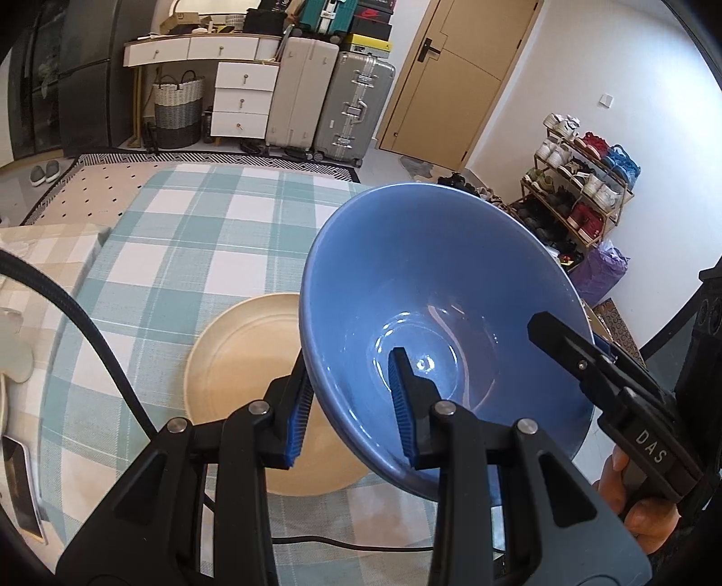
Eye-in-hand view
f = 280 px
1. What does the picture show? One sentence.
A black gripper is at a blue bowl tilted over a cream plate on a checked tablecloth.
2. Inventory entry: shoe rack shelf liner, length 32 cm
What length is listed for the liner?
The listed length is 32 cm.
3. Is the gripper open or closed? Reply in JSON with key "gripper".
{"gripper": "open"}
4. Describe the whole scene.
A black gripper is positioned around the edge of a shiny blue bowl, above a table with a checked cloth and a round cream plate. Behind it is a room with a white desk and drawers, a woven basket and upright suitcases. A tan door and a rack full of shoes are on the right.
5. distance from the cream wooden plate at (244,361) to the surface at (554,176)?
about 2471 millimetres
